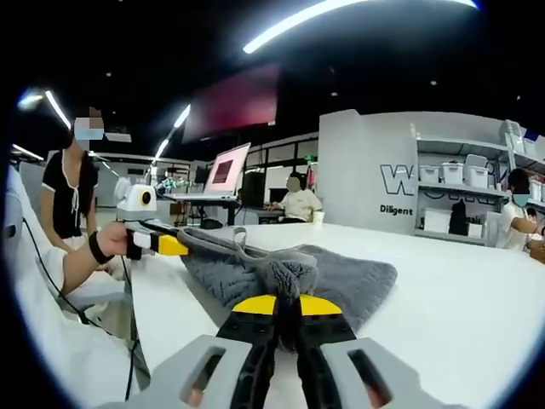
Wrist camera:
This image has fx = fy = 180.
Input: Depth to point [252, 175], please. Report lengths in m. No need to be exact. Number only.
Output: 2.94
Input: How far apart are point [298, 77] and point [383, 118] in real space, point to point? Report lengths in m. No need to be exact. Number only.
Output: 1.53
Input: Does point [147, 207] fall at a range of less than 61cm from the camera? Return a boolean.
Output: True
